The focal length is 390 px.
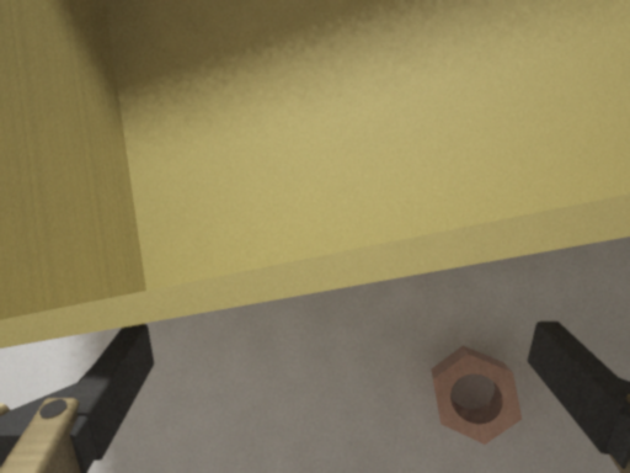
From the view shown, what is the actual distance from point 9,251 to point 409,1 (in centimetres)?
16.5

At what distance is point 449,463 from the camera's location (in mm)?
144

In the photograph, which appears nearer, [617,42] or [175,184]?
[617,42]

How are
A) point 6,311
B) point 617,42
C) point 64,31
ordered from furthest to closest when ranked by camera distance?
point 64,31 → point 617,42 → point 6,311

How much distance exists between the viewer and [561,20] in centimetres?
14.0

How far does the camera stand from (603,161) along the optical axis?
13.4cm

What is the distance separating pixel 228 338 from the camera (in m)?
0.17

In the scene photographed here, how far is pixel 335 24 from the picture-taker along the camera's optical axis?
16.0cm

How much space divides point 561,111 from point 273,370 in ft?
0.48

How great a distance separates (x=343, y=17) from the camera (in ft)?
0.52

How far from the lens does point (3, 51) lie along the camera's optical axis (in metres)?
0.13

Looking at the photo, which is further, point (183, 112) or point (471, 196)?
point (183, 112)

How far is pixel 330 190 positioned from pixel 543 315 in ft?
0.30

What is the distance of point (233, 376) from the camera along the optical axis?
0.17 metres

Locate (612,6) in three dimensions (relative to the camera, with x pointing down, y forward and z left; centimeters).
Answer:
(-8.0, 13.6, -10.4)

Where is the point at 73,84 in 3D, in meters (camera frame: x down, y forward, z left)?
(-0.061, 0.158, 0.097)

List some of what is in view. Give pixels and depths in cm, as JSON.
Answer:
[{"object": "nut", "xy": [482, 416], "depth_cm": 13.5}]

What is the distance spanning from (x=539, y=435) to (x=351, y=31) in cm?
16.7
